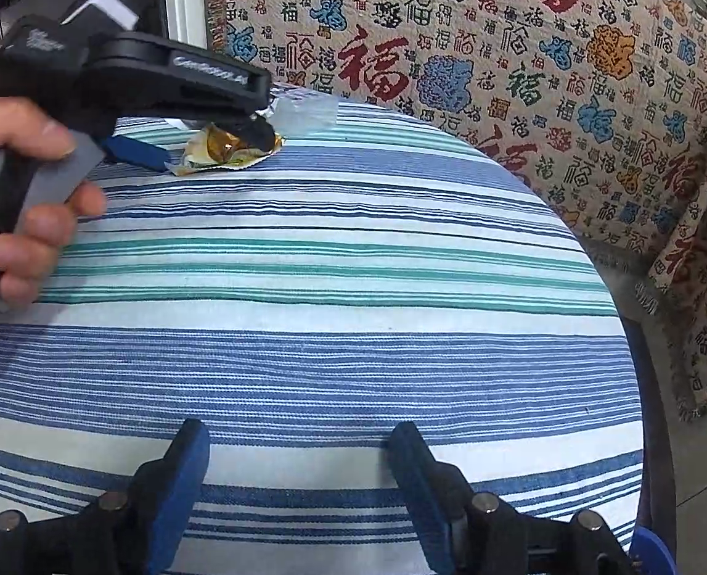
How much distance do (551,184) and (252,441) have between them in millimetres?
677

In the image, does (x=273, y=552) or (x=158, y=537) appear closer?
(x=158, y=537)

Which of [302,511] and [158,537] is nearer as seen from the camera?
[158,537]

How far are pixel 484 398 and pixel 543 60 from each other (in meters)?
0.588

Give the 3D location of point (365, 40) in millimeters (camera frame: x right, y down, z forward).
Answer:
(34, -400, 520)

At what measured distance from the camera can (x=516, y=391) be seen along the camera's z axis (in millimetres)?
143

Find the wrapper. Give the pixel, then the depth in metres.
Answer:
[219, 150], 0.243 metres

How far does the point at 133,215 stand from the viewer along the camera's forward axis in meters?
0.198

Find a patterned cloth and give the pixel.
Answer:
(521,23)

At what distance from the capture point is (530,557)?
0.062 metres

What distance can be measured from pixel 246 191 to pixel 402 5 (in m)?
0.474

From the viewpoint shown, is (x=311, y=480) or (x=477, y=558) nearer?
(x=477, y=558)

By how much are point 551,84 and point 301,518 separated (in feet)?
2.180

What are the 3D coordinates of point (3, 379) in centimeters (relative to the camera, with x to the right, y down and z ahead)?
(-14.8, 3.6, 10.6)

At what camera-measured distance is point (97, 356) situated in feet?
0.412

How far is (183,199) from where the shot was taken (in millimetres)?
217

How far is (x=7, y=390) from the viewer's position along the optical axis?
104 millimetres

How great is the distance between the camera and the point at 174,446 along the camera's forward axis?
90 mm

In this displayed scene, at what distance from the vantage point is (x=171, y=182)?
0.232 meters
